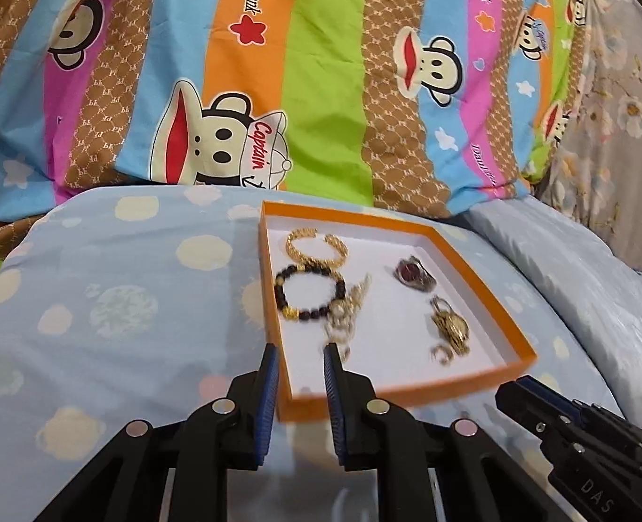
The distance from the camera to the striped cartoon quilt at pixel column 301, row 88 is 41.9 cm.
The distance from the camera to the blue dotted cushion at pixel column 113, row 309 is 16.1 cm.
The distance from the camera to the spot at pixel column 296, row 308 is 21.1 cm.
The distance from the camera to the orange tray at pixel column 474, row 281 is 26.8 cm.
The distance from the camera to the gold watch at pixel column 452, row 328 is 21.7 cm.
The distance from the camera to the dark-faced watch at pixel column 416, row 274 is 27.1 cm.
